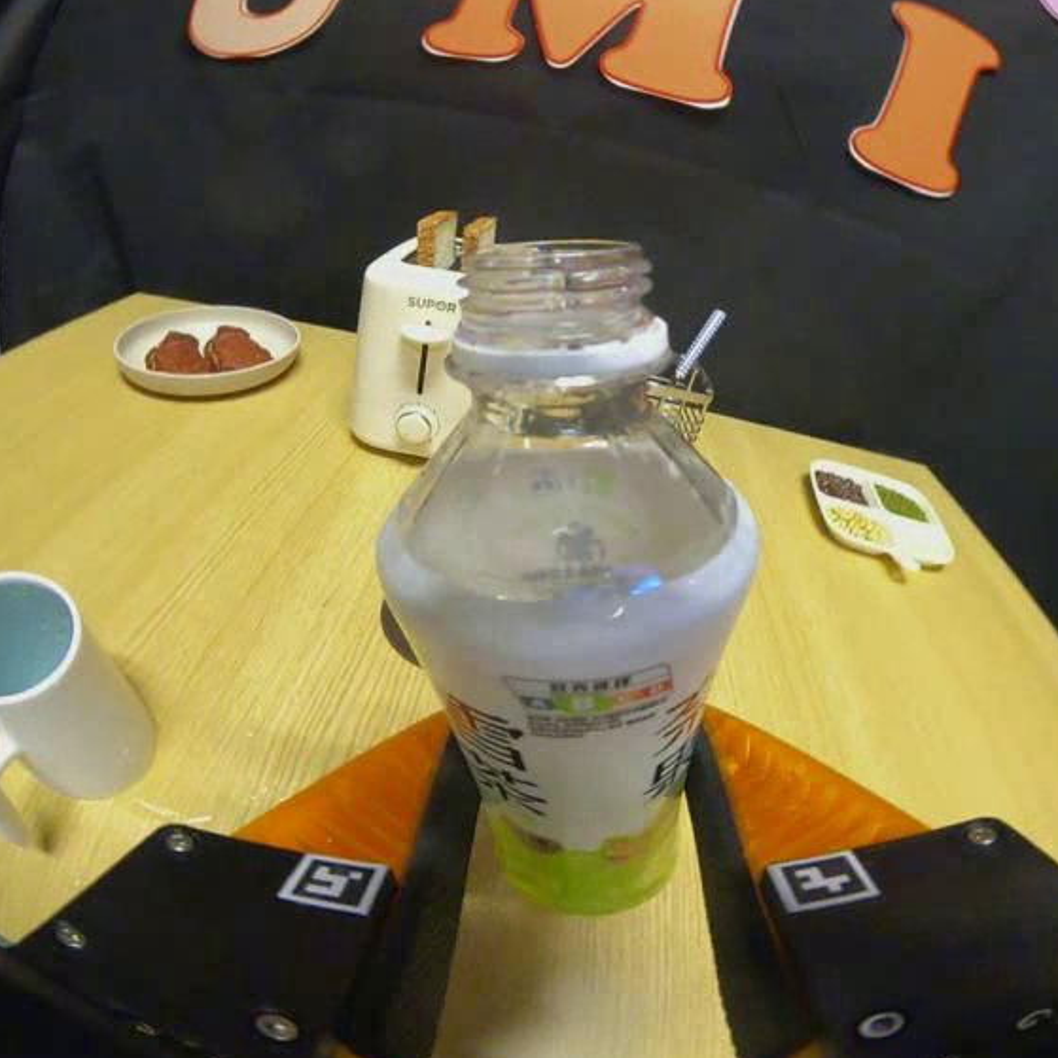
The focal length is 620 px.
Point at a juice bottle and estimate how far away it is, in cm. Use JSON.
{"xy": [568, 585], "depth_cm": 7.8}
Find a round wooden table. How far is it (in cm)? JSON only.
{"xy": [190, 530], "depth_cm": 33.3}
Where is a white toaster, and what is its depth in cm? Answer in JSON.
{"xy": [405, 368], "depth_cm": 43.0}
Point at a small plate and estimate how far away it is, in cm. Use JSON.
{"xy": [209, 352], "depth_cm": 53.4}
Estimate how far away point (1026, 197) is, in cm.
54.7
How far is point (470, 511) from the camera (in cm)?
8.5
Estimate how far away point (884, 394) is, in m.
0.704
